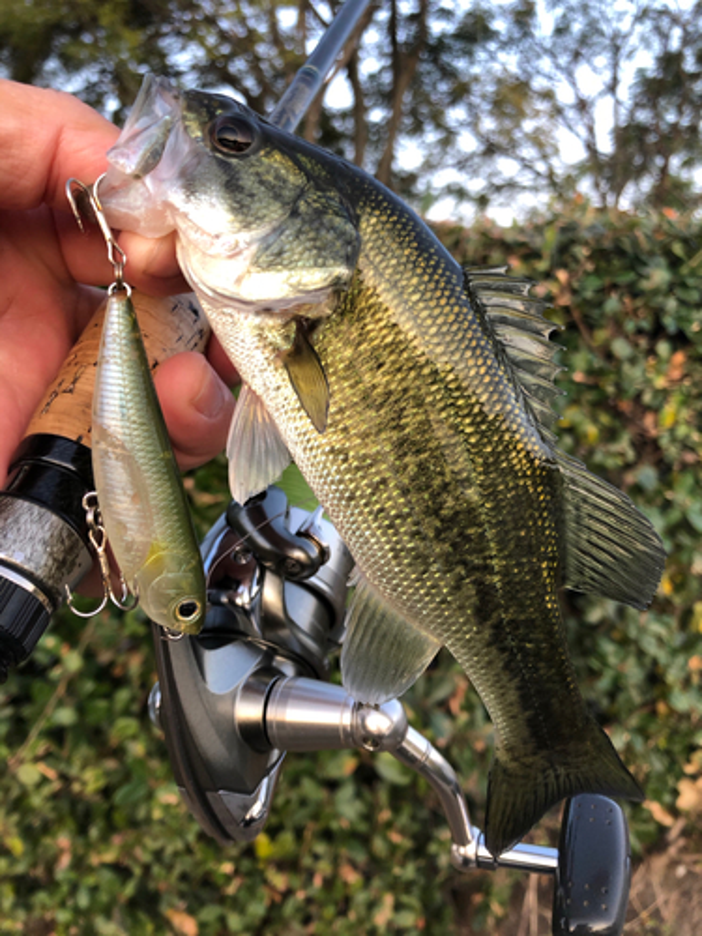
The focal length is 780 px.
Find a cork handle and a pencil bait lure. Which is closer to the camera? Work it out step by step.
Cork handle: pixel (83, 360), depth ≈ 18.6 cm
Pencil bait lure: pixel (139, 468), depth ≈ 14.9 cm
Comparison: 14.9 < 18.6
Closer to the camera: pencil bait lure
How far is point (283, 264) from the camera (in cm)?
16.2
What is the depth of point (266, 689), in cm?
19.3
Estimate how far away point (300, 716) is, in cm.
18.9
